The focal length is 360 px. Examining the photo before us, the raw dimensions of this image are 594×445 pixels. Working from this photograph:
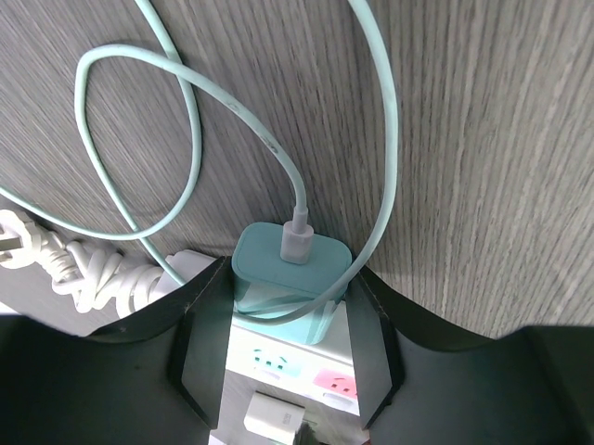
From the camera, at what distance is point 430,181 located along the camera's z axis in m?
0.107

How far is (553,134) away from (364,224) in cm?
6.2

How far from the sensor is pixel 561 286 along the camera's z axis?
0.124 metres

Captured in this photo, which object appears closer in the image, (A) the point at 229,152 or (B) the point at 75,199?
(A) the point at 229,152

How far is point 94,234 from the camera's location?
18.9 centimetres

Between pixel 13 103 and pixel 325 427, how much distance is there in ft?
1.348

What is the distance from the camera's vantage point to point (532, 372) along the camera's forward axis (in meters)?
0.037

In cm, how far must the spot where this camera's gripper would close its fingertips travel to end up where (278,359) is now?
5.4

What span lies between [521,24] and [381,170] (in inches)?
1.91

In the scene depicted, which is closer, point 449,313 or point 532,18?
point 532,18

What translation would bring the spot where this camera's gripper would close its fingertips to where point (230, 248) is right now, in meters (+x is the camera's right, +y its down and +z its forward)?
(-0.029, -0.005, 0.020)

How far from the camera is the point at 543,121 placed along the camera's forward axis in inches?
3.32

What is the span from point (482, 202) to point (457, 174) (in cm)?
1.3

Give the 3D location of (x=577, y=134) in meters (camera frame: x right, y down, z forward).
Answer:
(0.065, -0.020, 0.084)

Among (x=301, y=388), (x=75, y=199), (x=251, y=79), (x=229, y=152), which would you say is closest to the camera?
(x=251, y=79)

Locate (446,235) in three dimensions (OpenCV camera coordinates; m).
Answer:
(0.050, 0.005, 0.122)

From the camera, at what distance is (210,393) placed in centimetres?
10.3

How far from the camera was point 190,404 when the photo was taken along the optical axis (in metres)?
0.085

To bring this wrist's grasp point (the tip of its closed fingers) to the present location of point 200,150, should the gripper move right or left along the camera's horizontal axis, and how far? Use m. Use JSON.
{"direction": "left", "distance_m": 0.031}

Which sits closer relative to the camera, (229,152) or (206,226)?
(229,152)

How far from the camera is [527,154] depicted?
91 mm

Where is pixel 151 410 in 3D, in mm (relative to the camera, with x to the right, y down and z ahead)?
(-27, 35, 67)

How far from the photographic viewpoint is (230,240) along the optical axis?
165 mm

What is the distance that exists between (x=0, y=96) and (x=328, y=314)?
5.85 inches

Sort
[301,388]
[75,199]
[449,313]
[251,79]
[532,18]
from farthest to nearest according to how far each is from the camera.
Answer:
[301,388], [75,199], [449,313], [251,79], [532,18]

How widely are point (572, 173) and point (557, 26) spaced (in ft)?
0.128

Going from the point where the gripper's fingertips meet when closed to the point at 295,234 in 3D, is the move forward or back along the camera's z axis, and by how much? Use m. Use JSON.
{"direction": "back", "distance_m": 0.028}
